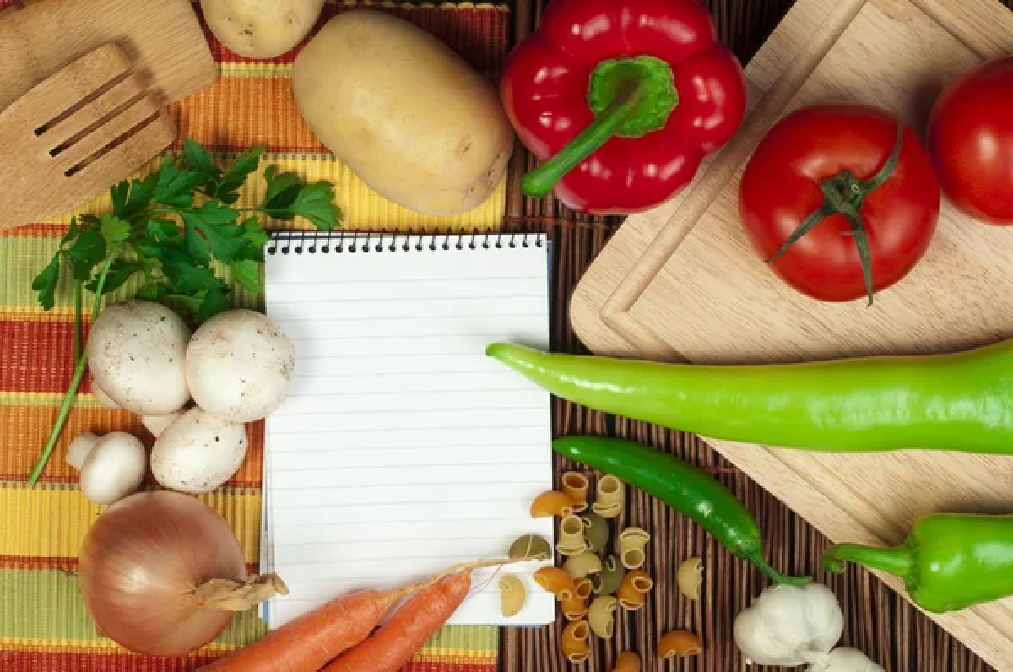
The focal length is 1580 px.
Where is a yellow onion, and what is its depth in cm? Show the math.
Pixel: (166, 574)
Opposite edges: (81, 556), (286, 591)
Size in pixels = sqrt((286 - 81)^2 + (591 - 556)^2) = 208 px
Physical size ≈ 7.8 cm
Distance from the camera = focal length * physical size / size in pixels = 1580 * 7.8 / 208 = 59.2 cm
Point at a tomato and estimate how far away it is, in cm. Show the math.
Pixel: (839, 200)
Opposite edges: (745, 171), (934, 228)
Size in pixels = sqrt((934 - 745)^2 + (228 - 171)^2) = 197 px
Physical size ≈ 6.8 cm
Distance from the camera = focal length * physical size / size in pixels = 1580 * 6.8 / 197 = 54.5 cm
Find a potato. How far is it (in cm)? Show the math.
Pixel: (404, 112)
Opposite edges: (313, 39), (495, 188)
Size in pixels = sqrt((495 - 313)^2 + (188 - 39)^2) = 235 px
Physical size ≈ 8.7 cm
Distance from the camera = focal length * physical size / size in pixels = 1580 * 8.7 / 235 = 58.5 cm
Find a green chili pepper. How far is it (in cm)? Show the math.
Pixel: (677, 493)
Opposite edges: (566, 436), (806, 578)
Size in pixels = sqrt((806 - 566)^2 + (578 - 436)^2) = 279 px
Physical size ≈ 10.8 cm
Distance from the camera = focal length * physical size / size in pixels = 1580 * 10.8 / 279 = 61.2 cm
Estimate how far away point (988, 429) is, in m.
0.569
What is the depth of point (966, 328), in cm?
58.6
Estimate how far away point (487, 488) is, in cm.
62.3
